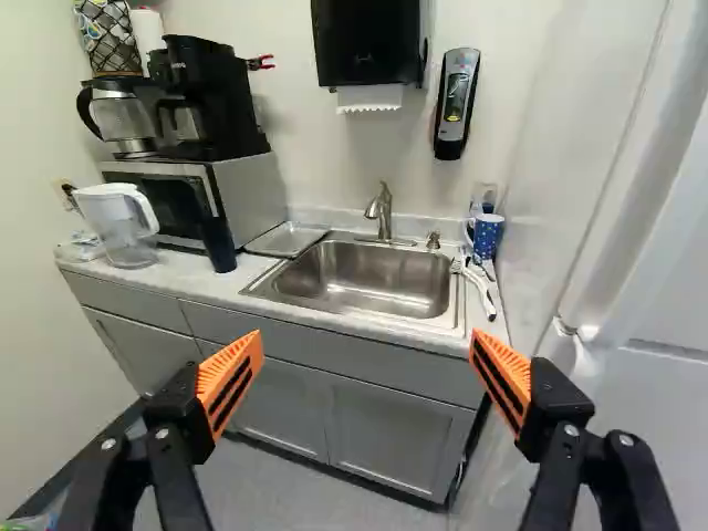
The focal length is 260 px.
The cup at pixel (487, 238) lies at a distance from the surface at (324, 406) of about 76 cm.
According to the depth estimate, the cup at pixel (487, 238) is 87 cm from the camera.
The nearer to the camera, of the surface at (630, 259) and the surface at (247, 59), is the surface at (630, 259).
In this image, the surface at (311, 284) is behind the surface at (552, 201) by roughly 59 cm.
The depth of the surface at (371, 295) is 105 cm.
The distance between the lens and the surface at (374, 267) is 104 cm.
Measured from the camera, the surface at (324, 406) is 85 cm away.
